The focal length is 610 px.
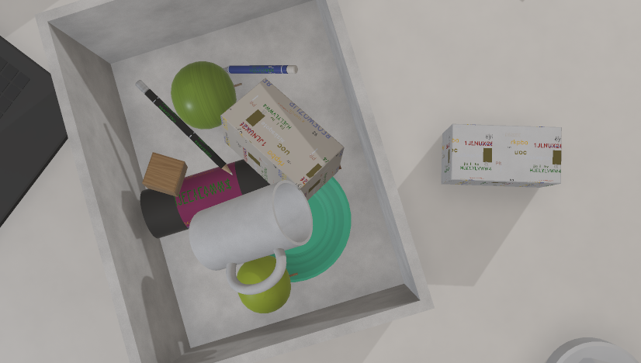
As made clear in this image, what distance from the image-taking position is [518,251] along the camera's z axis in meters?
0.757

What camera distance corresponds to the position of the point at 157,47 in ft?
2.581

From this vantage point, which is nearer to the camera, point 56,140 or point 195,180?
point 195,180

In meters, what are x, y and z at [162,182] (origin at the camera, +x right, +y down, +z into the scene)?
(-0.170, 0.001, 0.661)

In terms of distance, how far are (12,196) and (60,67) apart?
0.240 meters

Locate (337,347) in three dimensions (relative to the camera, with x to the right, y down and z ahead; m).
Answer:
(0.021, 0.205, 0.758)

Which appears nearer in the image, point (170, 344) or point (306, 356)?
point (170, 344)

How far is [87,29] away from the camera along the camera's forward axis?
2.211ft

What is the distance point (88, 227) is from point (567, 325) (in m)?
0.611

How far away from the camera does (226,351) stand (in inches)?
25.30

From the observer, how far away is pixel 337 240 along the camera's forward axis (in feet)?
2.453

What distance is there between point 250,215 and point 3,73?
433mm

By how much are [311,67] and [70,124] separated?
11.96 inches

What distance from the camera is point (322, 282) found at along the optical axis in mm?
762

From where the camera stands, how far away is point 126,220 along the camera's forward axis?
67.6 centimetres

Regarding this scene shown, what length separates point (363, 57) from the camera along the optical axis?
782mm

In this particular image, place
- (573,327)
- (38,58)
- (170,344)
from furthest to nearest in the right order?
(38,58)
(573,327)
(170,344)
